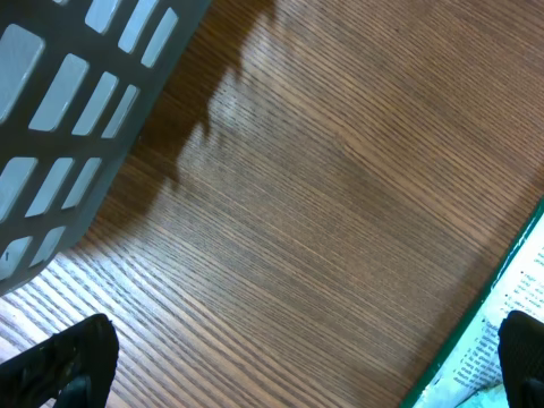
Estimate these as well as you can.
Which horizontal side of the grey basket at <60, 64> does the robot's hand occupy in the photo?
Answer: Right
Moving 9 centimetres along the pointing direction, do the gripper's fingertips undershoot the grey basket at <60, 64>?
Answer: No
